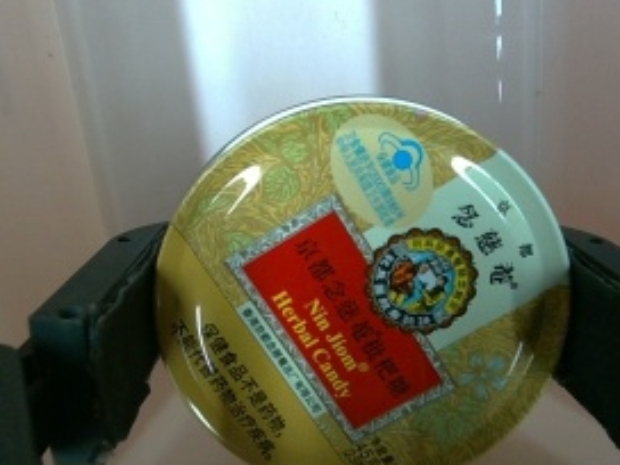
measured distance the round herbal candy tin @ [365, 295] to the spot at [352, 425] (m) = 0.02
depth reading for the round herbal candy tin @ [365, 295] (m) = 0.07
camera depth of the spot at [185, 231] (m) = 0.07
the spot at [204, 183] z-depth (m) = 0.07
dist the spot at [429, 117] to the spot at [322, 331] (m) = 0.03
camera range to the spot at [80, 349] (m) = 0.06
